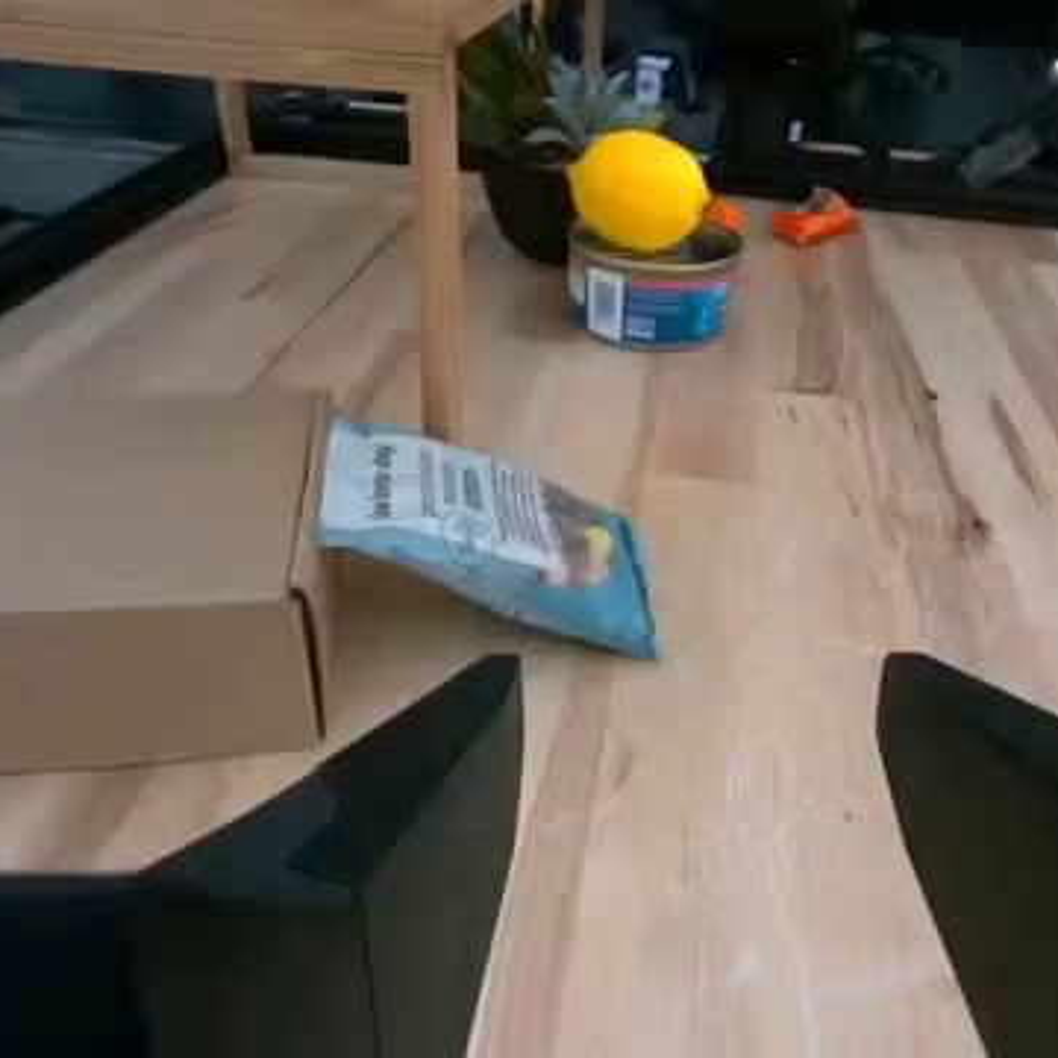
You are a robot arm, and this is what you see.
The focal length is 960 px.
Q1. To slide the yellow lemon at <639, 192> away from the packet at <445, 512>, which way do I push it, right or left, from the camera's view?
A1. Right

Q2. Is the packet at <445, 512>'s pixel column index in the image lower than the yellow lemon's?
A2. Yes

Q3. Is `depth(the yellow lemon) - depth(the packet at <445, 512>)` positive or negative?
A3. Positive

